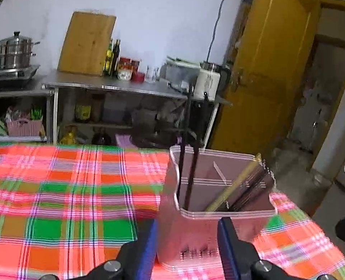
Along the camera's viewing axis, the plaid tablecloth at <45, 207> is 30.0 cm out.
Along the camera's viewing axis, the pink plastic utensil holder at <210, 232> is 24.7 cm out.
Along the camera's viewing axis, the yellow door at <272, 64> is 156.4 cm out.
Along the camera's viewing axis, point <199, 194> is 27.1 cm out.
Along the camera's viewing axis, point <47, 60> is 129.5 cm out.
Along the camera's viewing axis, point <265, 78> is 160.7 cm out.
